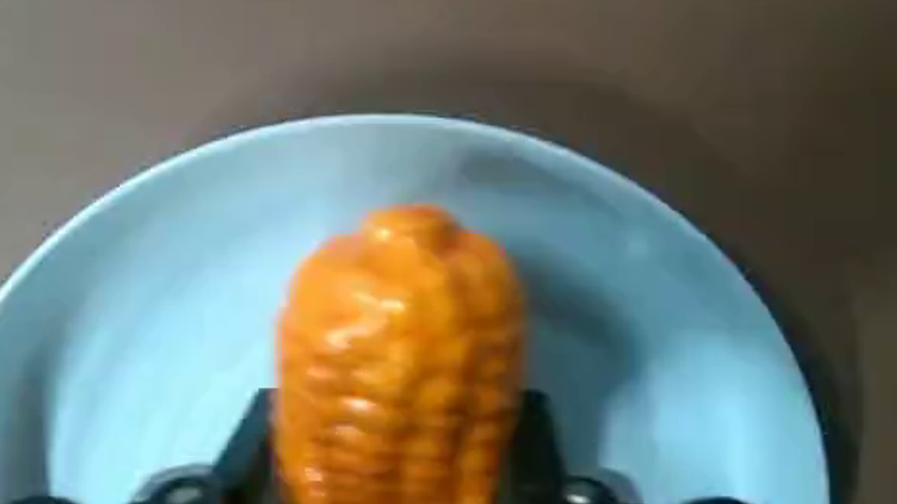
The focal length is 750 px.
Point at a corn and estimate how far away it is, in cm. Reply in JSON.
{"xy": [398, 360], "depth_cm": 11.4}
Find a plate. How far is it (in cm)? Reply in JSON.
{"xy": [99, 331], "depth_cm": 15.3}
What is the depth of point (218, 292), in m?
0.153
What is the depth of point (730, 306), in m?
0.148
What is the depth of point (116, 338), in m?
0.154
